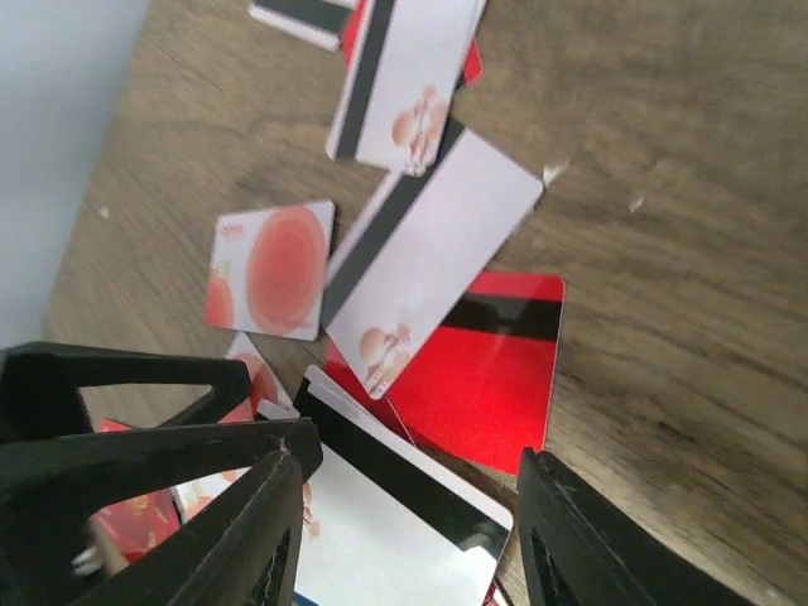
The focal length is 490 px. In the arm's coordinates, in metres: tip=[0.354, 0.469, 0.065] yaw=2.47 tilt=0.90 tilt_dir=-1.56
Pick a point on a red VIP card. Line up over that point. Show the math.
Red VIP card: pixel (470, 397)
Going straight down, the gripper lands at: (518, 462)
Offset right in the image ≈ -0.014 m
Offset up in the image ≈ 0.017 m
Image right, in the arm's axes = (cos(yaw), sin(yaw)) = (cos(2.47), sin(2.47)) = (-0.783, 0.622)
Image up, in the arm's axes = (-sin(yaw), cos(yaw)) = (-0.622, -0.783)
Move = offset right × image right + offset up × image up = -0.014 × (-0.783, 0.622) + 0.017 × (-0.622, -0.783) = (0.000, -0.022) m
Goal = tip + move = (0.354, 0.469) + (0.000, -0.022) = (0.354, 0.447) m
Distance to move = √(0.000² + (-0.022)²) = 0.022 m
Already lined up (within 0.02 m)? 0.022 ≥ 0.02, so no
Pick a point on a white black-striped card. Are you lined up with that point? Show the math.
White black-striped card: pixel (413, 43)
Going straight down, the gripper lands at: (518, 462)
Offset right in the image ≈ -0.030 m
Offset up in the image ≈ 0.141 m
Image right, in the arm's axes = (cos(yaw), sin(yaw)) = (cos(2.47), sin(2.47)) = (-0.783, 0.622)
Image up, in the arm's axes = (-sin(yaw), cos(yaw)) = (-0.622, -0.783)
Move = offset right × image right + offset up × image up = -0.030 × (-0.783, 0.622) + 0.141 × (-0.622, -0.783) = (-0.064, -0.129) m
Goal = tip + move = (0.354, 0.469) + (-0.064, -0.129) = (0.290, 0.340) m
Distance to move = √((-0.064)² + (-0.129)²) = 0.144 m
Lined up (within 0.02 m)? 0.144 ≥ 0.02, so no
